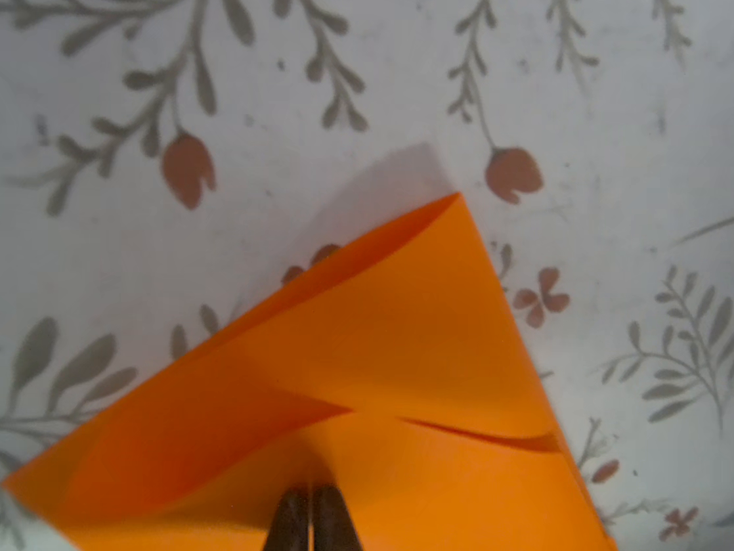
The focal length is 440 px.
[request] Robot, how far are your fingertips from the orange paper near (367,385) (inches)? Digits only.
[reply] 1.2
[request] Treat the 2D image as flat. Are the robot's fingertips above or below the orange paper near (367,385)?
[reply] below
